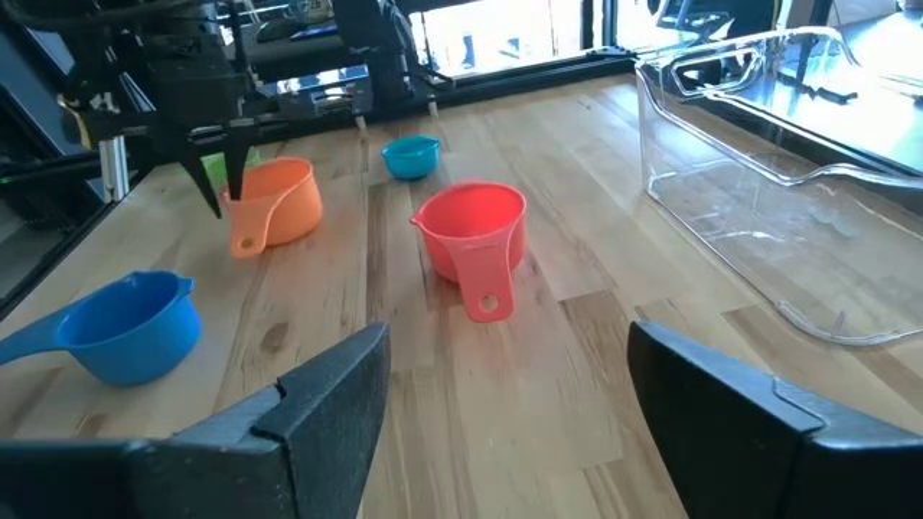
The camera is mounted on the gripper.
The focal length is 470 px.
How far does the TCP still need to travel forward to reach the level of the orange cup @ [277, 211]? Only counting the approach direction, the orange cup @ [277, 211] is forward of the fingertip plane by 297 mm.
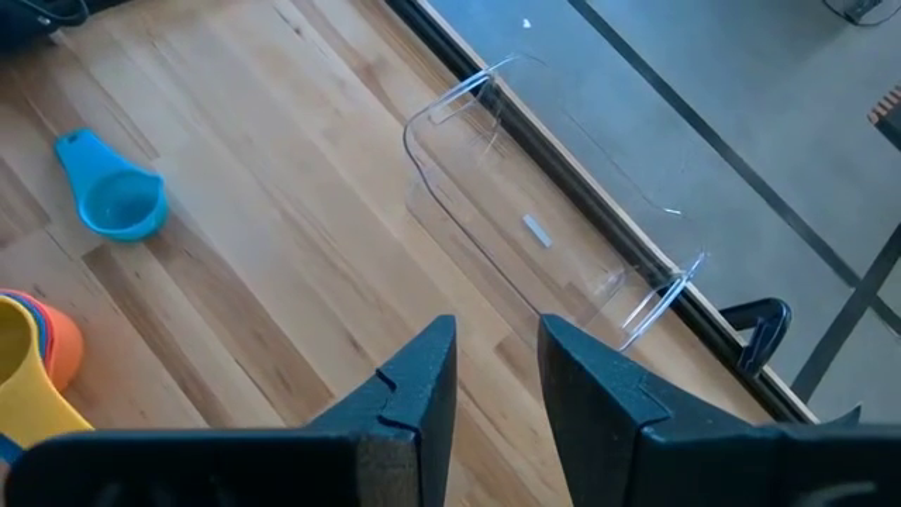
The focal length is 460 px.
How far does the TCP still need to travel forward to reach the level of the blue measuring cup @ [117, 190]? Only counting the approach direction, the blue measuring cup @ [117, 190] is forward of the fingertip plane by 291 mm.
